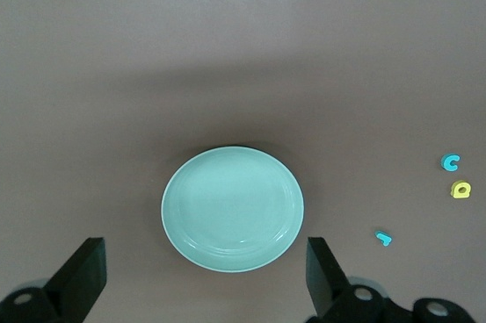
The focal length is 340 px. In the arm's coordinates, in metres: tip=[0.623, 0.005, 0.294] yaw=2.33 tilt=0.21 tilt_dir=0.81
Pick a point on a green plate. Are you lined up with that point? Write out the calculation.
Green plate: pixel (232, 204)
Spot straight below the gripper: (217, 96)
Offset right in the image ~ 0.017 m
Offset up in the image ~ -0.158 m
Image right, in the arm's axes = (cos(yaw), sin(yaw)) = (cos(2.33), sin(2.33)) = (-0.688, 0.725)
Image up, in the arm's axes = (-sin(yaw), cos(yaw)) = (-0.725, -0.688)
Move = offset right * image right + offset up * image up = 0.017 * (-0.688, 0.725) + (-0.158) * (-0.725, -0.688) = (0.103, 0.121) m
Goal = tip + move = (0.623, 0.005) + (0.103, 0.121) = (0.726, 0.126) m
Length of the move = sqrt(0.103**2 + 0.121**2) = 0.159 m
Lined up (within 0.02 m)? 0.159 >= 0.02, so no
